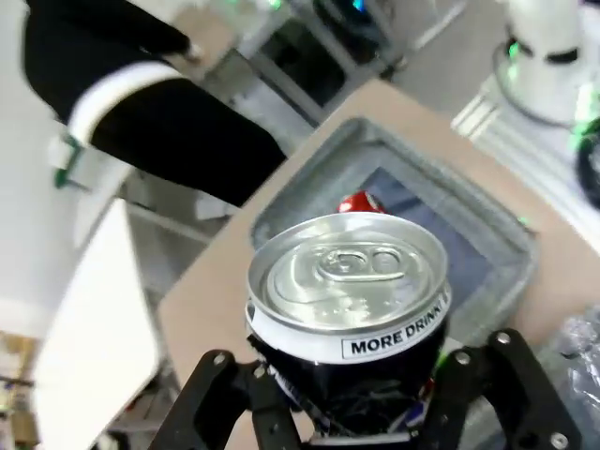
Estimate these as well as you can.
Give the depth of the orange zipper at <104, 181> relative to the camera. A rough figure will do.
No orange zipper in this image
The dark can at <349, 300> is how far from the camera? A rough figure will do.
10 cm
